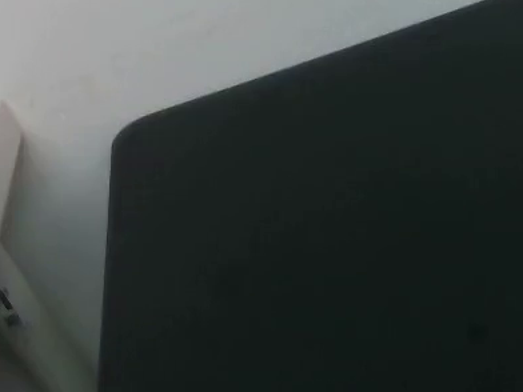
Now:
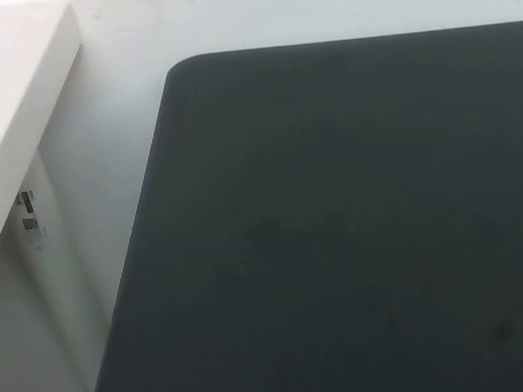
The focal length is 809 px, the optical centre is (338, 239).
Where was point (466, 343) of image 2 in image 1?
[444, 351]
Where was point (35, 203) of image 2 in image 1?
[12, 299]
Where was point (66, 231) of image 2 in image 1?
[50, 318]
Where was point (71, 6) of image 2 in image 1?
[4, 101]
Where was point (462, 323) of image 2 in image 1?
[437, 332]
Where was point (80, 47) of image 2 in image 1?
[22, 137]
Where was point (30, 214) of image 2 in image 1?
[9, 310]
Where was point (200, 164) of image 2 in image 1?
[157, 229]
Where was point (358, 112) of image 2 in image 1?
[301, 142]
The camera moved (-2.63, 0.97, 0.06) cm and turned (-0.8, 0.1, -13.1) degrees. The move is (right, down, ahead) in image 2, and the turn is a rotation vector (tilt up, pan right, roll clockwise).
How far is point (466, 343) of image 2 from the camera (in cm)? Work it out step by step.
Match in image 1: (444, 351)
Lens distortion: small
Corrected for the turn = (444, 351) rotated by (0.8, -0.1, 13.1) degrees = (416, 360)
Parallax in x = 416 − 466 = -50 px
Pixels from centre = 416 − 338 = 78 px
Depth = (focal length × move right − pixels from centre × move ahead) / parallax = (809 × (-2.63) − 78 × 0.06) / (-50) = (-2127.67 − 4.68) / (-50) = -2132.35 / (-50) = 42.6 cm
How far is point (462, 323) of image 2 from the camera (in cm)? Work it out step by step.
Match in image 1: (437, 332)
Lens distortion: small
Corrected for the turn = (437, 332) rotated by (0.8, -0.1, 13.1) degrees = (413, 340)
Parallax in x = 413 − 462 = -49 px
Pixels from centre = 413 − 338 = 75 px
Depth = (focal length × move right − pixels from centre × move ahead) / parallax = (809 × (-2.63) − 75 × 0.06) / (-49) = (-2127.67 − 4.5) / (-49) = -2132.17 / (-49) = 43.5 cm
